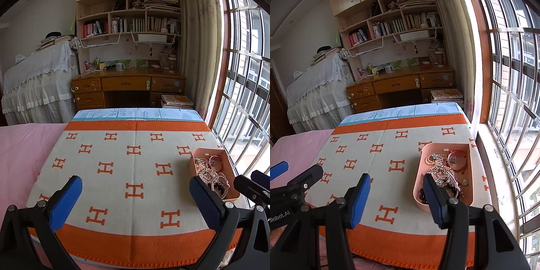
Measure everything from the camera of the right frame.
Between the surface at [398, 169] and the surface at [466, 138], the distance is twenty-five centimetres.
The range from the camera to the surface at [466, 138] is thirty-nine centimetres.
Between the surface at [458, 79] and the surface at [361, 56], the lens is nearest to the surface at [458, 79].
